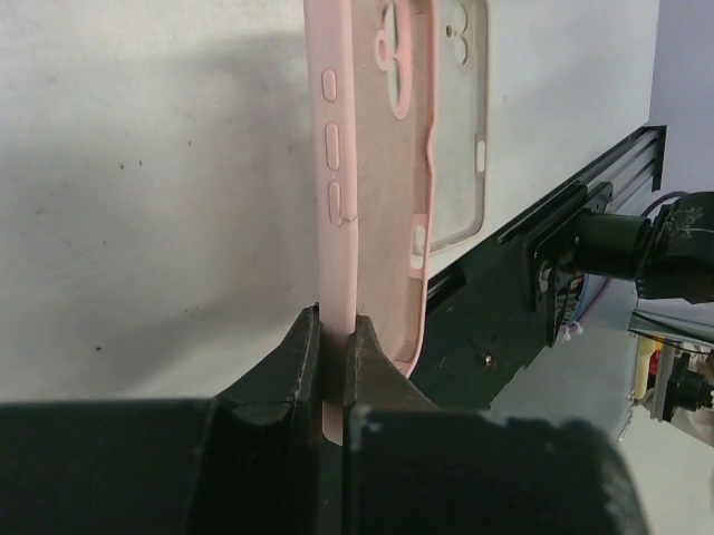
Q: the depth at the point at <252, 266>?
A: 19 cm
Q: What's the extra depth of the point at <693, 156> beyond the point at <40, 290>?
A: 46 cm
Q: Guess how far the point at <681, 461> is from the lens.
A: 202 cm
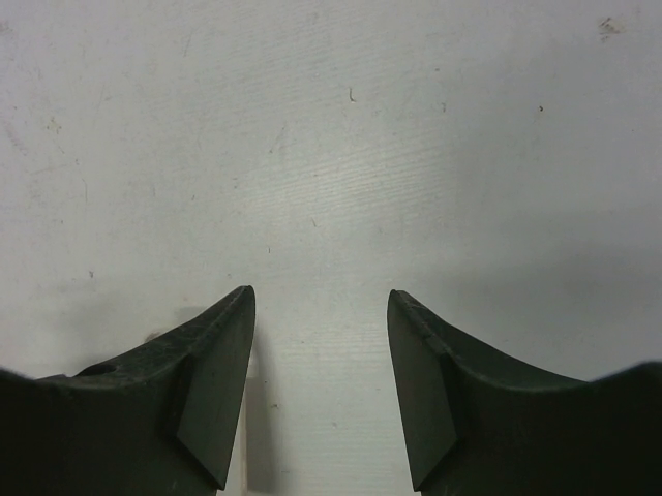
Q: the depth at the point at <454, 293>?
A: 25 cm
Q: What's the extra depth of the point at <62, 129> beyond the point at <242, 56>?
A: 5 cm
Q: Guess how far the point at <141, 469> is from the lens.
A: 6 cm
